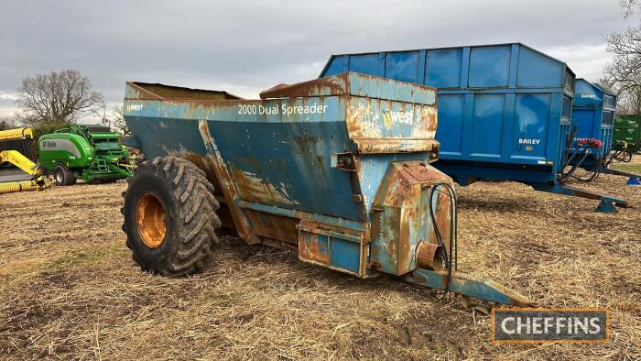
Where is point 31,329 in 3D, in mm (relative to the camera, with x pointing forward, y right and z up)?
(3297, -2100, -1082)

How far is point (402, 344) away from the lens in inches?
122

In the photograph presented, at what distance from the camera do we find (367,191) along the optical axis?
3709 millimetres

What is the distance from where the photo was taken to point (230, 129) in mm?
4176

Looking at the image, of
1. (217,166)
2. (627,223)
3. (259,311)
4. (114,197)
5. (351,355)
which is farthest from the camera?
(114,197)

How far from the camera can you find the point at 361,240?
370 cm

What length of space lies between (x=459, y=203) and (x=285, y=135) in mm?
6301

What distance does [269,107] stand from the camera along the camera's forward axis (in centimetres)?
384

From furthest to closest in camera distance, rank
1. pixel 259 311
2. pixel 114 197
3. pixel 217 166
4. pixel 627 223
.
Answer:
pixel 114 197, pixel 627 223, pixel 217 166, pixel 259 311

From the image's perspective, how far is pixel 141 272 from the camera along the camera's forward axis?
4.52 m

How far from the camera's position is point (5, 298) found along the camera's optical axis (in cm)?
387

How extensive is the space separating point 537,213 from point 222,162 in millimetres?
6252

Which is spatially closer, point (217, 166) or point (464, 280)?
point (464, 280)

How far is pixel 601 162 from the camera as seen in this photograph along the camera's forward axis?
11273mm

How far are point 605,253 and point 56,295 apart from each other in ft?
19.4

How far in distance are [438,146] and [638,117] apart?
27.2m

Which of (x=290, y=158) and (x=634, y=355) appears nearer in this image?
(x=634, y=355)

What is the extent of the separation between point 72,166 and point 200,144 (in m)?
10.9

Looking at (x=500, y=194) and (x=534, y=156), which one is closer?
(x=534, y=156)

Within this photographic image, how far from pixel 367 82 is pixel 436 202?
4.22 feet

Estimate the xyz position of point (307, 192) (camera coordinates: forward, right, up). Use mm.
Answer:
(4008, -117, -109)

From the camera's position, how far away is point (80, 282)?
4.25 metres

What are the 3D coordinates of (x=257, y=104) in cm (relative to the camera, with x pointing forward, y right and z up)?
(392, -54, 65)
